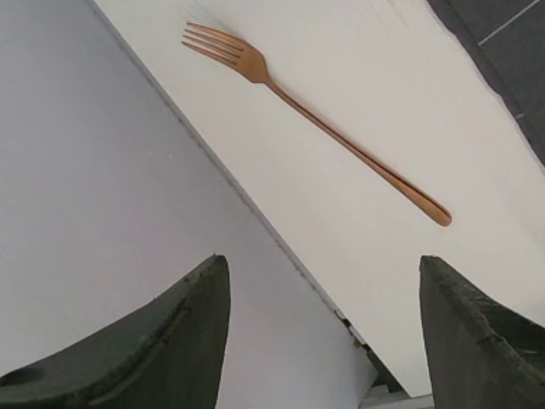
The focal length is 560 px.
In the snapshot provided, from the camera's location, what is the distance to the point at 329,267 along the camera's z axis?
1.448 feet

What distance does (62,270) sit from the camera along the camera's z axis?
42.4 centimetres

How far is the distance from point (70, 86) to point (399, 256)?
0.989 ft

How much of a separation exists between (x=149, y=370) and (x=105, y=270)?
0.372m

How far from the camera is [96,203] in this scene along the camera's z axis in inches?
17.97

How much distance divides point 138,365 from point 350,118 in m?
0.293

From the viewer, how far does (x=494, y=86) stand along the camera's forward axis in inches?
11.25

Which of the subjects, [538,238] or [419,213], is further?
[419,213]

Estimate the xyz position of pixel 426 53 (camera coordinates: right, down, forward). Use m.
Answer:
(0.086, -0.084, 0.302)

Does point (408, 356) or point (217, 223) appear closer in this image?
point (408, 356)

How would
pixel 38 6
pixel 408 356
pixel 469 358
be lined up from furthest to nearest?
pixel 38 6 → pixel 408 356 → pixel 469 358

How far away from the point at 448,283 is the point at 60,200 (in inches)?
14.99

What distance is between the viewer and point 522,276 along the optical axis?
0.339 m

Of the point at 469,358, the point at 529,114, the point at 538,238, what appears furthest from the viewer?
the point at 538,238

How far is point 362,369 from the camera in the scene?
54.0 centimetres

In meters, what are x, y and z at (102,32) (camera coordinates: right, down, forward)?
(-0.150, -0.153, 0.511)

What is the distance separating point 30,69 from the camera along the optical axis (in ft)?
1.527

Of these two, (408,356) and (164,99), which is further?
(164,99)

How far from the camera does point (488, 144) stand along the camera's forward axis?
0.308m

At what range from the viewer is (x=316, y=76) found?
13.97 inches

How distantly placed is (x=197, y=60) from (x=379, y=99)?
146mm

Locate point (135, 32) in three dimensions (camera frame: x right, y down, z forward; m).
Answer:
(-0.103, -0.130, 0.433)

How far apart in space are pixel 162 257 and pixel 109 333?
0.379 meters
